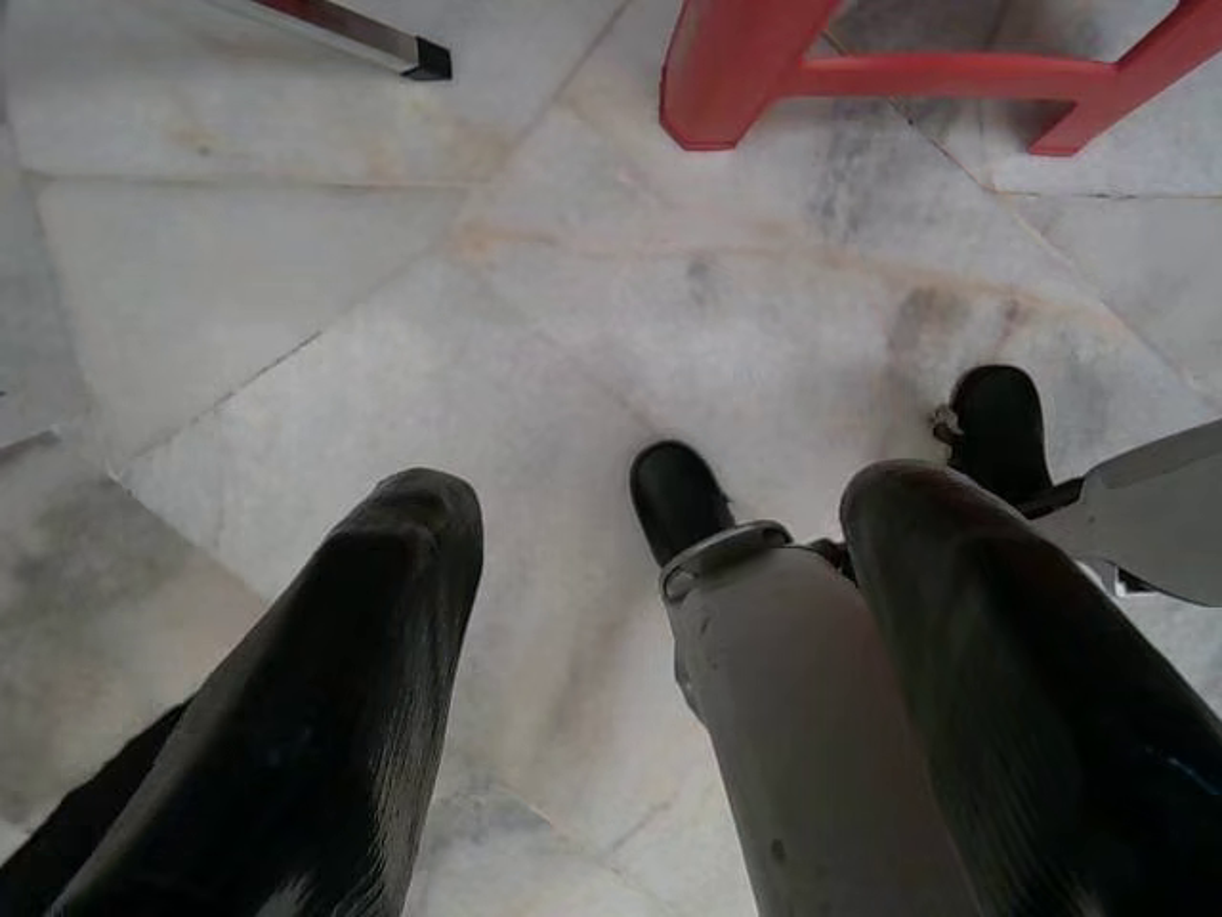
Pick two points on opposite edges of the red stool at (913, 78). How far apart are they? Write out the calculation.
Physical size: about 33.7 cm
Opposite edges: (663, 78), (1180, 78)
Size in the image = 1180 - 663 = 517 px
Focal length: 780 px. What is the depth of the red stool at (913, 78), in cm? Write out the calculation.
Distance from the camera = focal length * physical size / size in the image = 780 * 33.7 / 517 = 50.8 cm
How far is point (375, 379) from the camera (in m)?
0.632
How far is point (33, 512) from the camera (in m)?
0.642
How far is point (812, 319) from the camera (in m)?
0.638
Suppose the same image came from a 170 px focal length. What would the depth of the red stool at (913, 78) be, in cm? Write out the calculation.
Distance from the camera = focal length * physical size / size in the image = 170 * 33.7 / 517 = 11.1 cm
